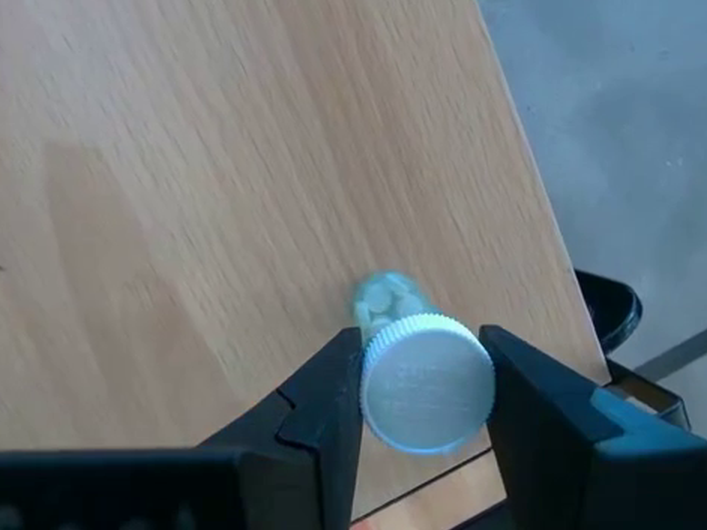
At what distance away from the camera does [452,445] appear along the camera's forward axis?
0.091m

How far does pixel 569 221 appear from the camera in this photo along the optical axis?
3.890 feet

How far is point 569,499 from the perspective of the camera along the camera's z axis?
62mm

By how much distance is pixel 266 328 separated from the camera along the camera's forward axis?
0.150m

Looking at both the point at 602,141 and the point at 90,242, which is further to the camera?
the point at 602,141

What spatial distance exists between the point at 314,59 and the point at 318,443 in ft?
0.376

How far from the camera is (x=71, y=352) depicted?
13.9 centimetres

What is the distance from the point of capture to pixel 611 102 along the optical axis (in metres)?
1.162

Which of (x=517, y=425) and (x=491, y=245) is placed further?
(x=491, y=245)

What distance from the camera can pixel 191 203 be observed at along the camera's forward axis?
142mm

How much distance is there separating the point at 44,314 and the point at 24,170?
39mm

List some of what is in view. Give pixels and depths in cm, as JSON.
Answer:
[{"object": "pale blue-green medicine bottle", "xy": [386, 302], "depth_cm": 14.5}]

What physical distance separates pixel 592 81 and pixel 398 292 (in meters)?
1.235

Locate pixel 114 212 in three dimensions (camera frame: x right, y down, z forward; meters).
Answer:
(-0.066, -0.015, 0.139)

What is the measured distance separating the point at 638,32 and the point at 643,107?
18.1 cm

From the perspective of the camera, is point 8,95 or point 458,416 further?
point 8,95

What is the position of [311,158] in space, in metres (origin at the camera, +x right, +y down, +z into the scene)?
(-0.012, -0.032, 0.145)

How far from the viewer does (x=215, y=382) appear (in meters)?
0.149
